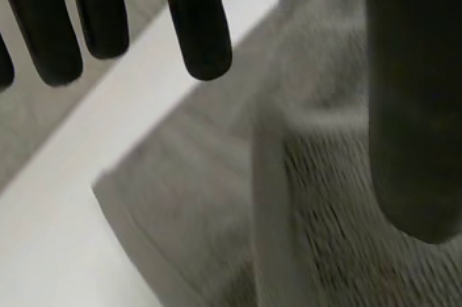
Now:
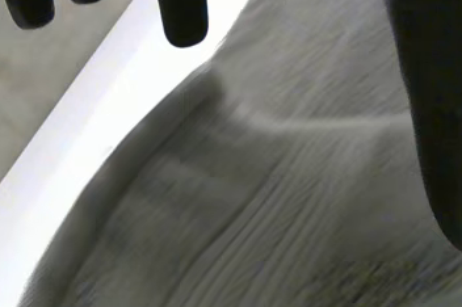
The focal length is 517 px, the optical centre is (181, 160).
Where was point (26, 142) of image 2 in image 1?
[146, 25]
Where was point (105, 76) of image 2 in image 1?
out of view
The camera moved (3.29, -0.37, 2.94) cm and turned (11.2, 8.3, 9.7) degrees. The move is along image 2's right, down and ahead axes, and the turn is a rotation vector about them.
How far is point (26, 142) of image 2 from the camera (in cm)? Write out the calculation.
Match in image 1: (146, 25)
Lens distortion: small
With the camera's turn undone = (146, 25) rotated by (-11.2, -8.3, -9.7) degrees = (58, 141)
Shift in x = 58 − 26 = 32 px
Pixels from centre = 58 − 181 = -123 px
Depth = (focal length × move right − pixels from centre × move ahead) ÷ shift = (517 × 3.29 − (-123) × 2.94) ÷ 32 = (1700.93 − (-361.62)) ÷ 32 = 2062.55 ÷ 32 = 64.5 cm
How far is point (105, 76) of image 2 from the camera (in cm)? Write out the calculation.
Match in image 1: out of view, so can't triangulate
Estimated depth ≈ 60.8 cm
